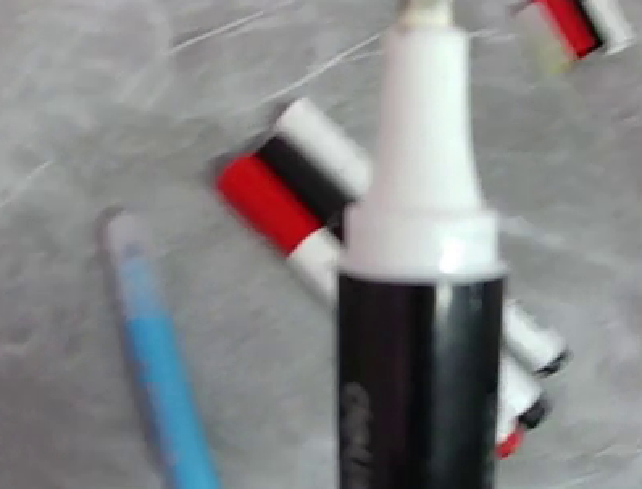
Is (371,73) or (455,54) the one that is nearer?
(455,54)

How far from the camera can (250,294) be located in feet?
0.786

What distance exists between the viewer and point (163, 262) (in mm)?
236

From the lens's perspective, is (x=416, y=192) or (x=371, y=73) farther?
(x=371, y=73)

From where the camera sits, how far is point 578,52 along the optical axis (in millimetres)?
306

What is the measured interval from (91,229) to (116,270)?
0.85 inches

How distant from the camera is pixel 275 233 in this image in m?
0.237

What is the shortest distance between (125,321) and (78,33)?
0.121 metres

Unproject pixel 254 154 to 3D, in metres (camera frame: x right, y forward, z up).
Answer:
(-0.025, 0.246, 0.033)

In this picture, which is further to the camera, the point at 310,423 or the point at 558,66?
the point at 558,66

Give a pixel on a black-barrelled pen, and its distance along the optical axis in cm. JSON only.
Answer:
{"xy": [420, 409], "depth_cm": 5.1}

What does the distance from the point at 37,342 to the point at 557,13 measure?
27.8 centimetres

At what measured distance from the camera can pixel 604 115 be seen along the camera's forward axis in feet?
1.028

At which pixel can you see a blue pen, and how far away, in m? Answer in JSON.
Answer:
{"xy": [173, 409], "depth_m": 0.209}

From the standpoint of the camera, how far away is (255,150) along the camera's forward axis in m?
0.258

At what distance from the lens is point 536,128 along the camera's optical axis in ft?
0.977

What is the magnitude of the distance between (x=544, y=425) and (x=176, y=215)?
0.534 feet

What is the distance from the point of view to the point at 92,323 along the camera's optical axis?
0.222 metres

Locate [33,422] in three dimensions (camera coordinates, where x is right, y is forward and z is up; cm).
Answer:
(-9.9, 20.6, -5.8)
